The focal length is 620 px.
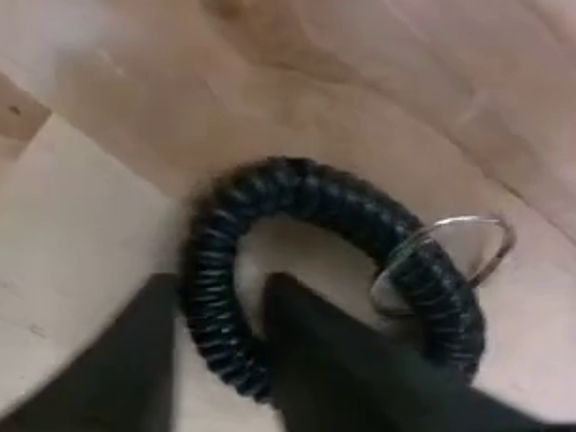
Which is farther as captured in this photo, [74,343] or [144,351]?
[74,343]

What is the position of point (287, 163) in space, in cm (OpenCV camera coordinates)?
(-0.1, -0.7, 8.7)

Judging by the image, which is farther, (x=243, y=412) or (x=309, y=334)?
(x=243, y=412)

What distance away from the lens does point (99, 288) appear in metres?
0.095

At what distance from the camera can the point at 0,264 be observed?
0.091 meters

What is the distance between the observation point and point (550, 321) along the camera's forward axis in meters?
0.111

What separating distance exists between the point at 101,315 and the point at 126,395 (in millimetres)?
38

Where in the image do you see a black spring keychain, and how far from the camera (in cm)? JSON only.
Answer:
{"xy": [328, 199], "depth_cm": 8.8}

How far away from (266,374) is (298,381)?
0.013 metres

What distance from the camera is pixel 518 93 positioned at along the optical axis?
3.60 inches

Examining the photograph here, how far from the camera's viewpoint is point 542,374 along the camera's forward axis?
0.382 ft

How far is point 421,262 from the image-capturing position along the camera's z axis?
0.095 m

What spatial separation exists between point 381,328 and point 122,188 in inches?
1.88

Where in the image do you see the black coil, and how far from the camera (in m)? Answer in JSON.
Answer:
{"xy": [209, 266], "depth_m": 0.090}

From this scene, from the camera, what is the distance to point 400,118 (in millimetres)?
89

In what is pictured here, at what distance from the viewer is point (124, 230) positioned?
0.300ft

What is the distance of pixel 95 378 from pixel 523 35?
0.070m

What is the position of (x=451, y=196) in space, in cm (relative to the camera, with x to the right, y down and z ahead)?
(2.3, -0.3, 9.5)
